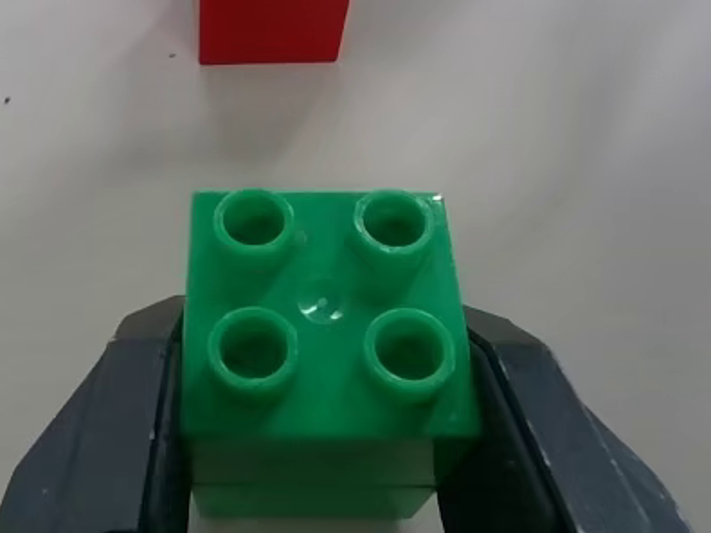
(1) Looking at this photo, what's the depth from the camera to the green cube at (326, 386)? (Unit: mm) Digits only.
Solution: 72
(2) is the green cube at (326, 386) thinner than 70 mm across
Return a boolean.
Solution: True
